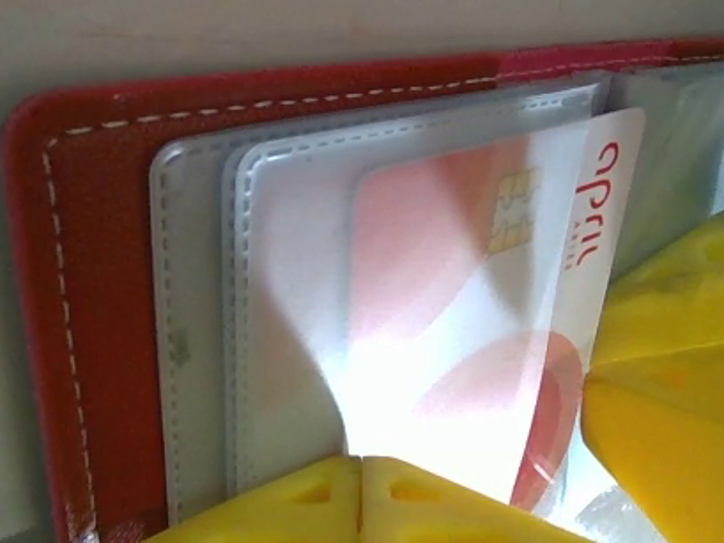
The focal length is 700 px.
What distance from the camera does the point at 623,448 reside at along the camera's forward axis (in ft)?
0.343

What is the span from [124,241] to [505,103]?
0.047 metres

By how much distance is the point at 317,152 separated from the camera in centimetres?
7.0

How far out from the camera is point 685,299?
121mm

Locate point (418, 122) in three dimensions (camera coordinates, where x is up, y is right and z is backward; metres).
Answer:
(0.016, 0.006, -0.076)

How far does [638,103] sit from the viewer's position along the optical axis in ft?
0.344

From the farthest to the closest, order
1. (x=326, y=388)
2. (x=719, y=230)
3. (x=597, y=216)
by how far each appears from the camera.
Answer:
(x=719, y=230)
(x=597, y=216)
(x=326, y=388)

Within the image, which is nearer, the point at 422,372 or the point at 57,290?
the point at 57,290

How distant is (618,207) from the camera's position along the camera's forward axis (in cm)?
11.0

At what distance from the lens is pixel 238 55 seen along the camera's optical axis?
0.225ft

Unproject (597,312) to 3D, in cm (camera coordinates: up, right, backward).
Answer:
(-0.7, 4.1, -12.1)

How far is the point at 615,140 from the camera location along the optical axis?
10.2 cm

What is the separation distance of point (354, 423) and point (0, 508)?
0.136 feet

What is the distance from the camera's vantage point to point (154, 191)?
0.063m

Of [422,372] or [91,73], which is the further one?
[422,372]

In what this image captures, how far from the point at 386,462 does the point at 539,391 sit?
0.040 m

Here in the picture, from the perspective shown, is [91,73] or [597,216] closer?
[91,73]

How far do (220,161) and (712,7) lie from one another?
0.323ft

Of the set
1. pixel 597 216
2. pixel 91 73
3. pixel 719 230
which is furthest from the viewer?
pixel 719 230

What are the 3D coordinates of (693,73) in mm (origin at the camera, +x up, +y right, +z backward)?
(33, 55, -114)

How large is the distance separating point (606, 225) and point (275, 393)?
60 millimetres

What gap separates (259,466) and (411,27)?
0.055m

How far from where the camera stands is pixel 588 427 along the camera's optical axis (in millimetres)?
115
